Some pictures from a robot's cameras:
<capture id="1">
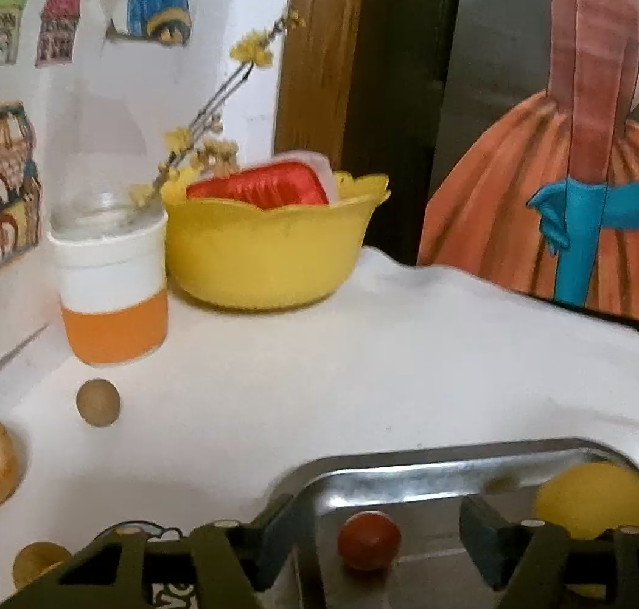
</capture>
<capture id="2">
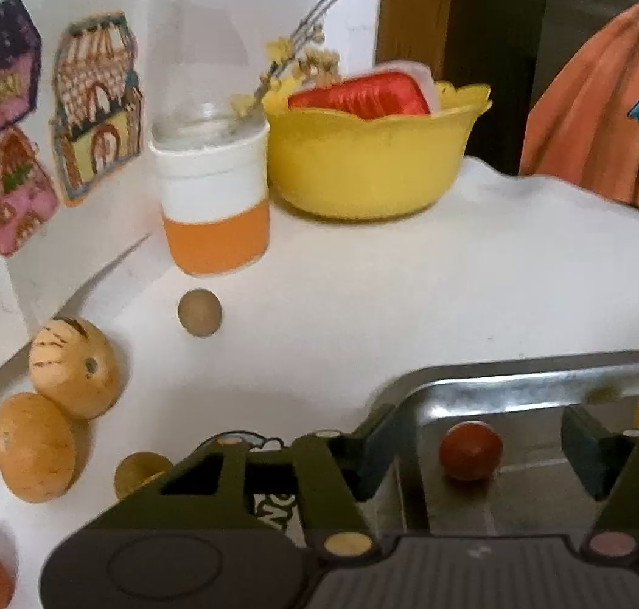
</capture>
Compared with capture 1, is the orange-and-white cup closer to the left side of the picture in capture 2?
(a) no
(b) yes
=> a
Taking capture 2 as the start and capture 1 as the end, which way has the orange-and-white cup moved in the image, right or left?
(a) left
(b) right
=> a
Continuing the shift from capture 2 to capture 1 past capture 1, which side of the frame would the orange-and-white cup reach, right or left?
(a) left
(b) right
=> a
